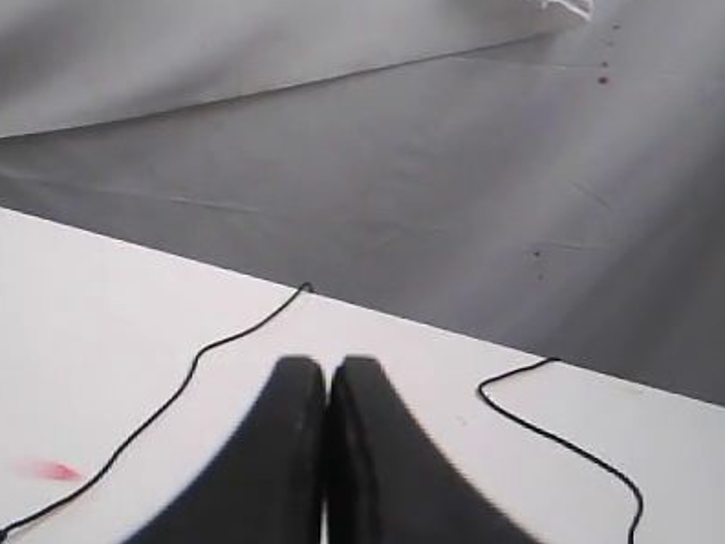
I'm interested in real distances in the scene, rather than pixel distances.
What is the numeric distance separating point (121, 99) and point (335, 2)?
0.315 m

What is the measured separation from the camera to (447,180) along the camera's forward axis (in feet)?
3.829

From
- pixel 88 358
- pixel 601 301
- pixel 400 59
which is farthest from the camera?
pixel 601 301

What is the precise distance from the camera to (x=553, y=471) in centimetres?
56.3

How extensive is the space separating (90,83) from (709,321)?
859 mm

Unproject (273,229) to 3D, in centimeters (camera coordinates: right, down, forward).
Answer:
(-12.1, -5.7, 121.8)

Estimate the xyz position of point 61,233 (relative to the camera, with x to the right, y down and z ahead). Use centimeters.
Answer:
(-24.6, -3.1, 72.5)

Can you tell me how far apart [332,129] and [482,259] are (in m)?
0.261

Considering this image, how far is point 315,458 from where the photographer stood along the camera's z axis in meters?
0.092

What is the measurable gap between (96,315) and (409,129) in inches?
24.45

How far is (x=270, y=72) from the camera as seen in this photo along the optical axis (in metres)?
1.137

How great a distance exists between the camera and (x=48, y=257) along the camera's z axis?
0.681 m

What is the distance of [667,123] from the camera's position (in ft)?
3.644

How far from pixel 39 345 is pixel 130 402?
0.082 metres

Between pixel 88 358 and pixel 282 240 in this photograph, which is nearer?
pixel 88 358

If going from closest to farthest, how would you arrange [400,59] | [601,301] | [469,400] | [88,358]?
[88,358] < [469,400] < [400,59] < [601,301]

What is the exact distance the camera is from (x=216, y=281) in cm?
70.2

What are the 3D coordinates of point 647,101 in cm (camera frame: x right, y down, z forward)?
(34.3, -20.7, 110.4)

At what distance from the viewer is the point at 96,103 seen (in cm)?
117.7

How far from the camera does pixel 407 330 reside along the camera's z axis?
69.0 centimetres

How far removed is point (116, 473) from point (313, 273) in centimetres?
76.7

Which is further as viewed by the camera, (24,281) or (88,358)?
(24,281)

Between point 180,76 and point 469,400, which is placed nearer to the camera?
point 469,400
